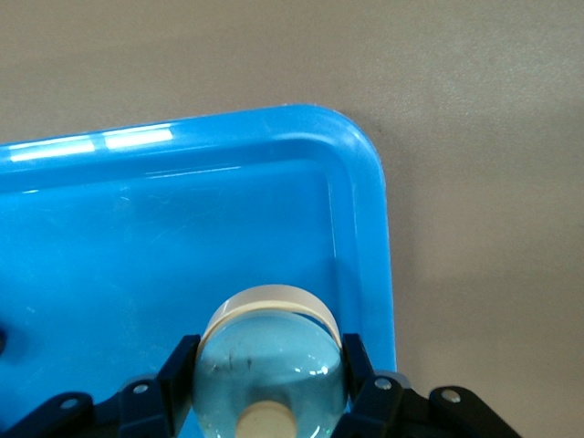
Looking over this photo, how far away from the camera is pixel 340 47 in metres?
0.170

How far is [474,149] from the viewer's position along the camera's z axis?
173mm

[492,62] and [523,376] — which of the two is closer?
[492,62]

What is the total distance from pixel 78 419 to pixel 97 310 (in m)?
0.126

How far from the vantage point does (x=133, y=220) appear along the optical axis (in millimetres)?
197

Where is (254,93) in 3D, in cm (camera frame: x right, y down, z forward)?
(-2.0, -6.4, 17.9)

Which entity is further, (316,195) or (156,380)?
(316,195)

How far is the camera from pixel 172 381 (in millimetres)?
119

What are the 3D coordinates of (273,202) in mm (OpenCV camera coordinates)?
(-11, -10, 185)

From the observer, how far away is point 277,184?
0.183 metres

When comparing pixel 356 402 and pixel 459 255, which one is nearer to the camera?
pixel 356 402

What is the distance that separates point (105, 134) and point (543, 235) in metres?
0.219

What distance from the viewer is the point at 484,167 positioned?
17.4 cm

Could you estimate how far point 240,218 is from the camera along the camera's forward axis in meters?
0.189

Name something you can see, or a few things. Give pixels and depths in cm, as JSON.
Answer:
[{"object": "blue bell", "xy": [269, 359], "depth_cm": 11.6}]

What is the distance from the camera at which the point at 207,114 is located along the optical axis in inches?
7.21

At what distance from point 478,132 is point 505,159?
1.9cm

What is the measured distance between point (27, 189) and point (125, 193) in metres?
0.059
